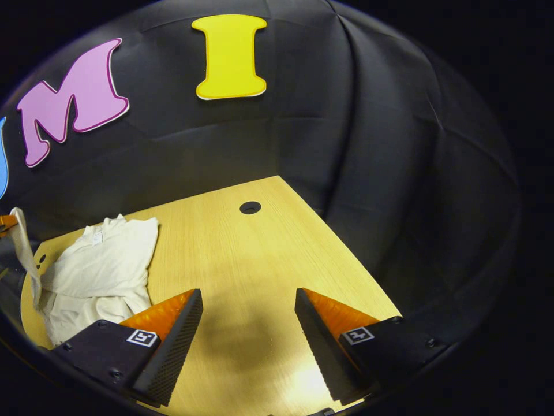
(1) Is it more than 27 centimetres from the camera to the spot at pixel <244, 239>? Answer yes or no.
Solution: yes
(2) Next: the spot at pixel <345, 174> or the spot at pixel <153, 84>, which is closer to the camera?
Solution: the spot at pixel <153, 84>
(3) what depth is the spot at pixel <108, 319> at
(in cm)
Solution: roughly 16.1 centimetres
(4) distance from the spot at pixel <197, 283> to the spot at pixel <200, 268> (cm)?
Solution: roughly 3.7 centimetres
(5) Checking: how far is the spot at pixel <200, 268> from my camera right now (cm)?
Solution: roughly 30.7 centimetres
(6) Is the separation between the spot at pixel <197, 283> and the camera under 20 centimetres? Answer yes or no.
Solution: no
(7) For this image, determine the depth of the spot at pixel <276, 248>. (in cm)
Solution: roughly 34.9 centimetres
